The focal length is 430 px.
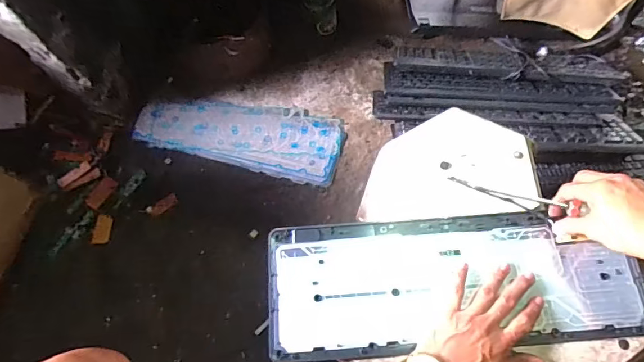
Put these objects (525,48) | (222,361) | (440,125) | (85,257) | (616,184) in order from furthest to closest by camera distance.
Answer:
1. (525,48)
2. (85,257)
3. (222,361)
4. (440,125)
5. (616,184)

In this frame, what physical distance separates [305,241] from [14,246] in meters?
0.55

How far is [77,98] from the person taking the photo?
0.87 m

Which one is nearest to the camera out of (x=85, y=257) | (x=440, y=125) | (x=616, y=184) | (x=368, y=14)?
(x=616, y=184)

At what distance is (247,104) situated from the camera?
35.91 inches

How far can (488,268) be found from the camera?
1.684ft

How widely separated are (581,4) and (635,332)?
2.130 feet

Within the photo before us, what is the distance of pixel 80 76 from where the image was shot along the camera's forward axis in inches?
31.14

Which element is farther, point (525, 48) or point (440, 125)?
point (525, 48)

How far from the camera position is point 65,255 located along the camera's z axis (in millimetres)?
807

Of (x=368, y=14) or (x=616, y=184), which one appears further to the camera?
(x=368, y=14)

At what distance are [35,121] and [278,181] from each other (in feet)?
1.61

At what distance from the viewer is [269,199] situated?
0.83m

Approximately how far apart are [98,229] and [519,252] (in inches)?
28.40

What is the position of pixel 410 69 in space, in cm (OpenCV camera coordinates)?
(17.4, -21.9, 83.7)

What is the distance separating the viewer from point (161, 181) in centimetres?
86.0

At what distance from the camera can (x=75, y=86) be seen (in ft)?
2.65

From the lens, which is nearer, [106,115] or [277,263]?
[277,263]

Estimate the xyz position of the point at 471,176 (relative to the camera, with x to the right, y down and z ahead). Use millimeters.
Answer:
(203, -7, 571)

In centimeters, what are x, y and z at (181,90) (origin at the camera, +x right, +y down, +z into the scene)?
(-30.4, -19.8, 95.4)

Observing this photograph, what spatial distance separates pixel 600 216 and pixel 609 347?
16.2 centimetres

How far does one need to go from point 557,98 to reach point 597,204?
428 mm

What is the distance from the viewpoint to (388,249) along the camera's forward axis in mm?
533
